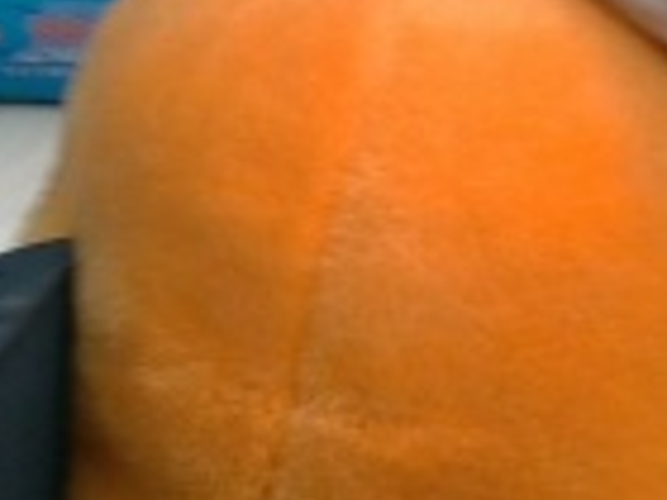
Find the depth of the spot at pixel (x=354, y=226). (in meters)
0.076

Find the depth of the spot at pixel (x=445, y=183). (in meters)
0.076

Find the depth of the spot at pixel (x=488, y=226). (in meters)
0.075

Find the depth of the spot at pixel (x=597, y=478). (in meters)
0.076

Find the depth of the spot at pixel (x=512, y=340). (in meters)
0.075

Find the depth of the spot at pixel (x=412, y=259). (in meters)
0.076

